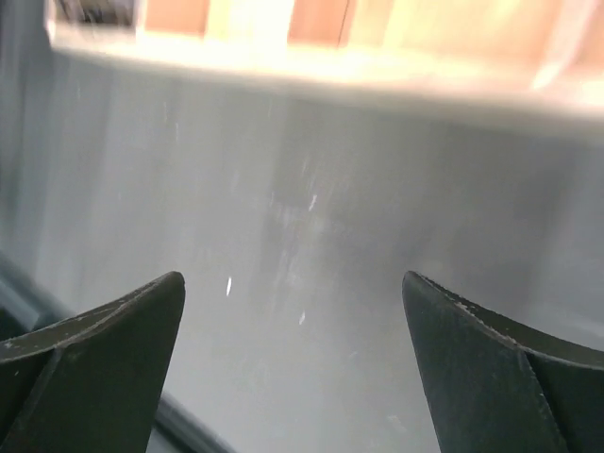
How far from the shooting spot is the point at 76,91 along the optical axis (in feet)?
1.17

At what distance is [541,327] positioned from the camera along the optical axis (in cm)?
16.5

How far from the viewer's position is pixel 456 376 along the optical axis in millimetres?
101

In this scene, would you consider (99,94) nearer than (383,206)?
No

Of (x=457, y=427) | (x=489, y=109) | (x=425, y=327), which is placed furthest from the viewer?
(x=489, y=109)

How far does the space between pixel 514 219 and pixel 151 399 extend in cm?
16.5

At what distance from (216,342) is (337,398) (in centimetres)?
10.1

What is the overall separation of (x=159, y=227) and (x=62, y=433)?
24.1 centimetres

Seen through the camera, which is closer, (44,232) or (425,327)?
(425,327)

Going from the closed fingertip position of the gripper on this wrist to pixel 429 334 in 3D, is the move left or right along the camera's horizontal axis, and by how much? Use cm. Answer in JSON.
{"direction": "right", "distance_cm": 4.6}

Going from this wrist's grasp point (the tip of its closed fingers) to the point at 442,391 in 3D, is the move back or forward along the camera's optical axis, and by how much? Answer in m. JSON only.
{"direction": "back", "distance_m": 0.039}

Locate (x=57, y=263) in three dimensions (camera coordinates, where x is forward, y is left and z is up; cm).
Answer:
(39.5, 26.4, -3.7)

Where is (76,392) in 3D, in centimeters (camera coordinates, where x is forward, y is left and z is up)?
(7.7, 4.7, -3.4)

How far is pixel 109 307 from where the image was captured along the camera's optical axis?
0.10 m

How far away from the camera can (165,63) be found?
286 mm

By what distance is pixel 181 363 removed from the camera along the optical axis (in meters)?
0.29

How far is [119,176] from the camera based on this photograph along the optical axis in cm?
32.6

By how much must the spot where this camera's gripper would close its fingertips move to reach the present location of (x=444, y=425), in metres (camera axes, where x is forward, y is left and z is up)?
(-0.040, -0.046, -0.038)

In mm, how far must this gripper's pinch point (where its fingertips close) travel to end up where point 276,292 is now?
95

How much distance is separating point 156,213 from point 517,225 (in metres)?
0.26

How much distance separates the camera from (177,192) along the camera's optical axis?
28.6cm

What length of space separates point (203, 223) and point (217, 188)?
0.096ft

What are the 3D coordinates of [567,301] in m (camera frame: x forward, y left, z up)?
(0.159, -0.115, -0.031)

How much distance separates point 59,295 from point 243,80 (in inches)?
12.55

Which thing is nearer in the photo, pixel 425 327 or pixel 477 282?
pixel 425 327

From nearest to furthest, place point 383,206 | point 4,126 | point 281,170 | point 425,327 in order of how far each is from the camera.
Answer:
point 425,327 < point 383,206 < point 281,170 < point 4,126

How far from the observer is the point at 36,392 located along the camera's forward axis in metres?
0.07
